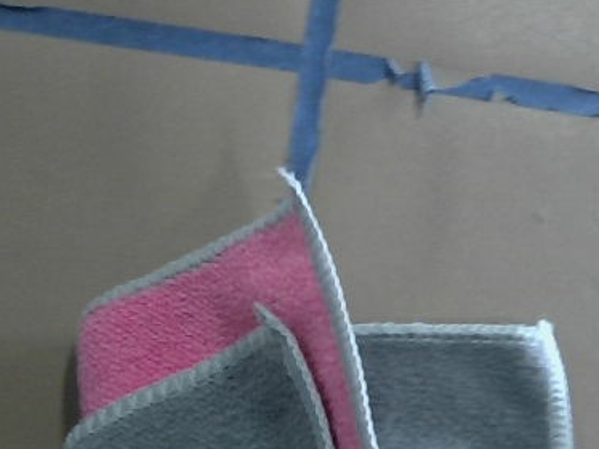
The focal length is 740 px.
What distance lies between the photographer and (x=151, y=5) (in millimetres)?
257

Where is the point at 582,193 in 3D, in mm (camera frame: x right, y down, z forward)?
(94, -11, 244)

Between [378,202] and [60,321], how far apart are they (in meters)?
0.106

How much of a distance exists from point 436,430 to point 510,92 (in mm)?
119

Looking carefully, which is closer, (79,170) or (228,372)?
(228,372)

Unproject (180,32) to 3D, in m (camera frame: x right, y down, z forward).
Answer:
(-0.039, -0.063, 0.255)

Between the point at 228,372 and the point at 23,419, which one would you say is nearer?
the point at 228,372

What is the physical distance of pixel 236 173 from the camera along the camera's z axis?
0.244m

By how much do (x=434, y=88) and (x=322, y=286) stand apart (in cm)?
9.4

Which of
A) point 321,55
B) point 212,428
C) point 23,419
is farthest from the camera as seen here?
point 321,55

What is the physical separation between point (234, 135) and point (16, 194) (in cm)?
7.0

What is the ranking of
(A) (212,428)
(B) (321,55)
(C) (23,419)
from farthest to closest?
(B) (321,55), (C) (23,419), (A) (212,428)

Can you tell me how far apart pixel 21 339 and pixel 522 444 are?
15.2 cm

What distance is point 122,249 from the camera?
0.239m

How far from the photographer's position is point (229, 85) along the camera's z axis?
0.251m

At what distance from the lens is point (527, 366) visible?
0.657ft

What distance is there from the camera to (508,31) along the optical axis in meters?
0.257

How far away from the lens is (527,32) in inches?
10.12

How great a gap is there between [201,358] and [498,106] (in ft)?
0.431

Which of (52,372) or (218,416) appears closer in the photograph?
(218,416)

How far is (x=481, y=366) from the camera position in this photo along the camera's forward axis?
201 millimetres

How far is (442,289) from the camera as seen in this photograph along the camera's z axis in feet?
0.775

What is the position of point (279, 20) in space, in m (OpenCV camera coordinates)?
(-0.006, -0.068, 0.257)
